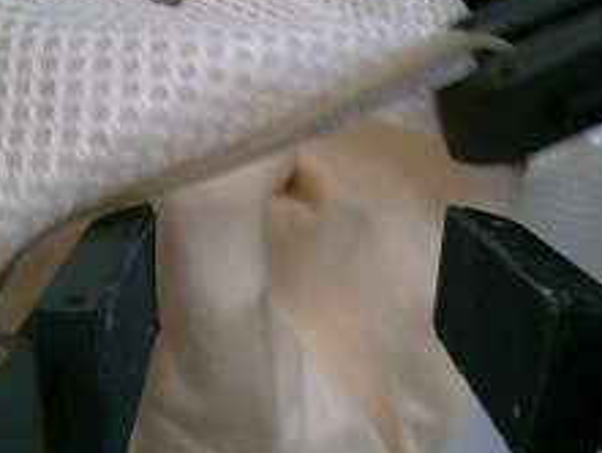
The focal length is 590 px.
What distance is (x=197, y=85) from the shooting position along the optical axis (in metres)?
0.087

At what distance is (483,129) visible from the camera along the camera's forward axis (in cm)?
12.3

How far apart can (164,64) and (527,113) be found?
7.1 cm

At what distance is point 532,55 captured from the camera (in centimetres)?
11.7

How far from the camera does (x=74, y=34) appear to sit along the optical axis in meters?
0.087

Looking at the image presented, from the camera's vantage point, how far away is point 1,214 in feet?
0.277

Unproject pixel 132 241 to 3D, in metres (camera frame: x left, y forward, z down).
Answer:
(0.025, 0.086, 0.002)

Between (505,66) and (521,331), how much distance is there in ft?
0.200

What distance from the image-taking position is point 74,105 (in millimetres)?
85

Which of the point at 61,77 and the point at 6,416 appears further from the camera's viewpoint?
the point at 61,77

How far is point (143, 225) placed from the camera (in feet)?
0.299

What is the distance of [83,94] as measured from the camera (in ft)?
0.280

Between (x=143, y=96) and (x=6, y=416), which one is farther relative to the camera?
(x=143, y=96)

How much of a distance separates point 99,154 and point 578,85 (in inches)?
3.52

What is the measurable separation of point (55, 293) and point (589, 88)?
10.3 cm

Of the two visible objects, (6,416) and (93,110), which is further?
(93,110)

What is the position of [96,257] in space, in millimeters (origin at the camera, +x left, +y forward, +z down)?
(29, 82, 4)
